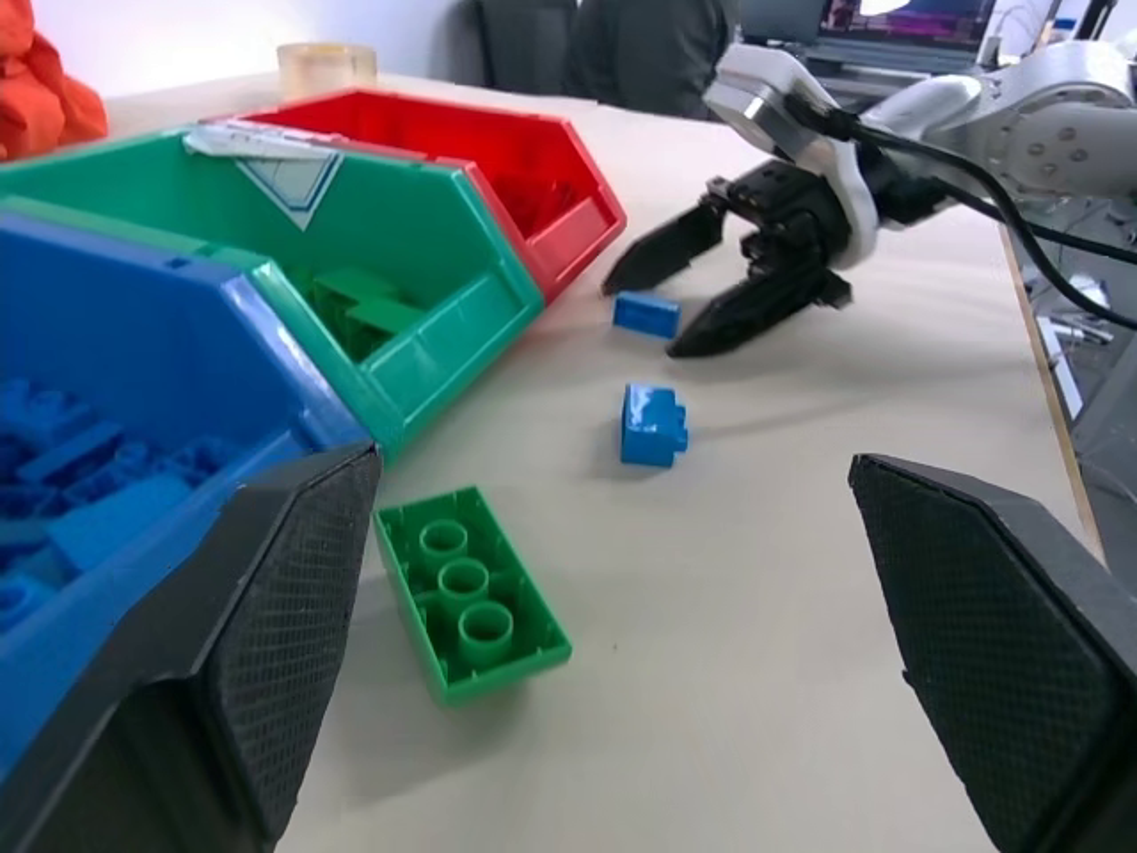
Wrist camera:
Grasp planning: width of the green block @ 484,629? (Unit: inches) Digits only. 1.2
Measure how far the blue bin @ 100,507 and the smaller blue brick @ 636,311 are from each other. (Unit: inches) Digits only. 8.9
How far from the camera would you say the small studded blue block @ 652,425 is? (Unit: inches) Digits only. 9.7
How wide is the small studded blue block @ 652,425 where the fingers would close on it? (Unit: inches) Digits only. 0.9
